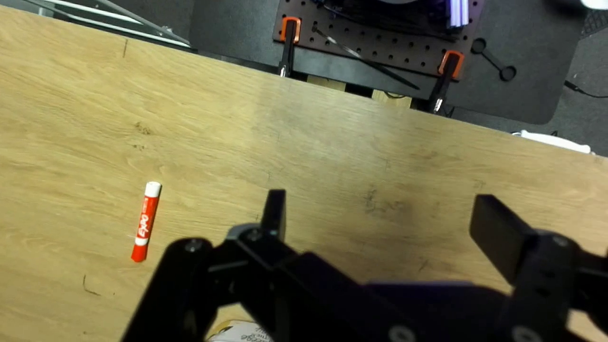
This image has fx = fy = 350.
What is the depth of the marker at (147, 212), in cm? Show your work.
Real size ≈ 12.7 cm
Edges: (138, 262), (154, 181)
Size in pixels = sqrt((154 - 138)^2 + (262 - 181)^2) = 83 px
Distance from the camera = focal length * real size / size in pixels = 350 * 12.7 / 83 = 53.6 cm
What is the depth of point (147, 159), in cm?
49.7
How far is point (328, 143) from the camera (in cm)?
47.2
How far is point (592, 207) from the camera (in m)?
0.454
